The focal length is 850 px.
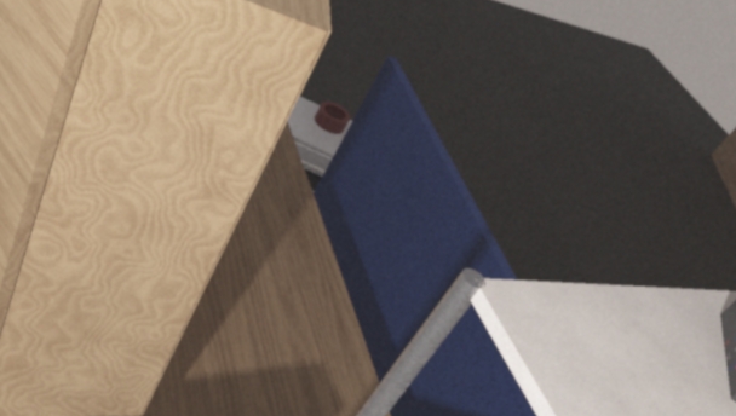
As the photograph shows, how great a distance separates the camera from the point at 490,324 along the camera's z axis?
1.262 ft

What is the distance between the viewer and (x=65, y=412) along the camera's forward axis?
841 millimetres

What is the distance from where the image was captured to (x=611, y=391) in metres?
0.379

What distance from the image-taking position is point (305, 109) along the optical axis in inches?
107.72

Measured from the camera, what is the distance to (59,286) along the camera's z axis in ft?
2.402

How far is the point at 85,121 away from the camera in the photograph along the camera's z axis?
0.628 m

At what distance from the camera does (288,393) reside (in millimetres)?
1139

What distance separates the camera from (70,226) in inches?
27.21
